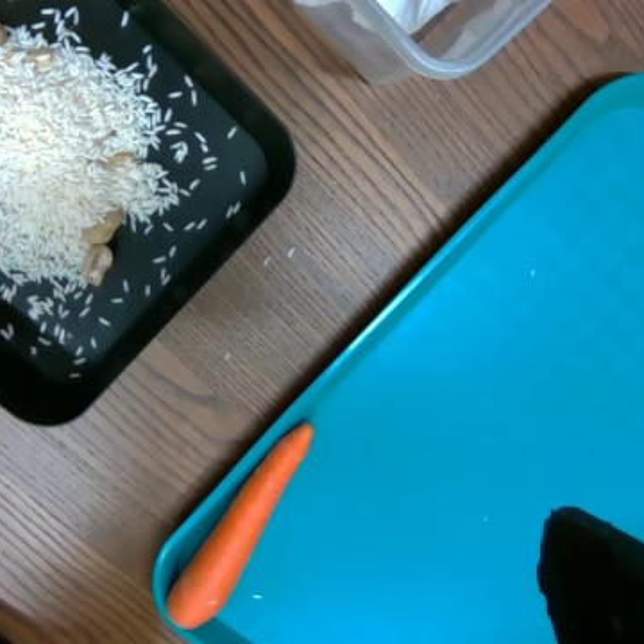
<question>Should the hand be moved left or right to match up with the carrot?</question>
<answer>left</answer>
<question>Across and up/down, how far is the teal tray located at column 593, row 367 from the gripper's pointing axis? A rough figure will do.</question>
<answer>right by 19 centimetres, down by 10 centimetres</answer>
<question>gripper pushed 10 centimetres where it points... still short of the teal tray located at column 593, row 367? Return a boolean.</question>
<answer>true</answer>
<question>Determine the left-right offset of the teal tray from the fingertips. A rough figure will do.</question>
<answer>right by 19 centimetres</answer>
